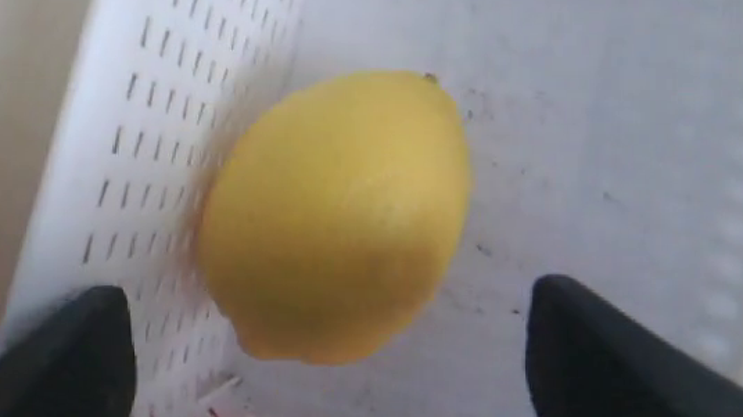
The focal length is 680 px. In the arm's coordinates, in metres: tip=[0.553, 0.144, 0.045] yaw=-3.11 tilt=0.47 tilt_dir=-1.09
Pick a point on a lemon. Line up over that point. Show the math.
Lemon: at (337, 209)
Spot straight below the gripper: (342, 318)
Error right in the image ≈ -0.001 m
Error up in the image ≈ 0.021 m
Image right, in the arm's axes = (cos(yaw), sin(yaw)) = (cos(-3.11), sin(-3.11)) = (-1.000, -0.032)
Image up, in the arm's axes = (-sin(yaw), cos(yaw)) = (0.032, -1.000)
Move = error right · image right + error up · image up = -0.001 · (-1.000, -0.032) + 0.021 · (0.032, -1.000) = (0.002, -0.021) m
Goal = tip + move = (0.553, 0.144) + (0.002, -0.021) = (0.555, 0.123) m
Distance to move = √(0.002² + (-0.021)²) = 0.021 m
Lined up to begin with (within 0.02 m)? 0.021 ≥ 0.02, so no
